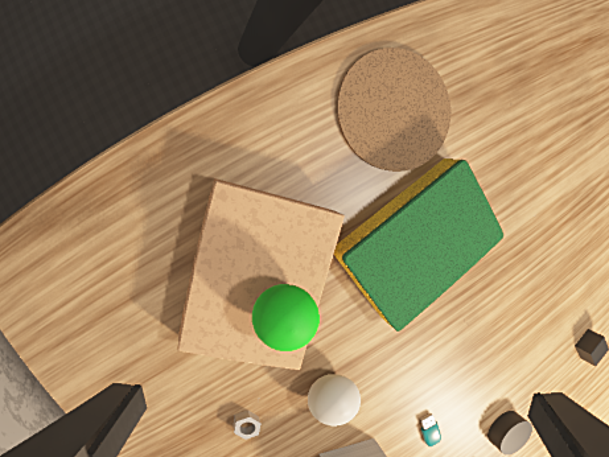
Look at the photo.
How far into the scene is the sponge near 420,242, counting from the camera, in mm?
About 287 millimeters.
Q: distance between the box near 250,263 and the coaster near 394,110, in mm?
About 146 millimeters.
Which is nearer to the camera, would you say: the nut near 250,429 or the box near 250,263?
The box.
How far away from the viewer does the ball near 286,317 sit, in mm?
About 233 millimeters.
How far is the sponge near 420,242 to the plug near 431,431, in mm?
About 193 millimeters.
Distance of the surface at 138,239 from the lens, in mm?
About 268 millimeters.
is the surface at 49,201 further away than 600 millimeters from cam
No.
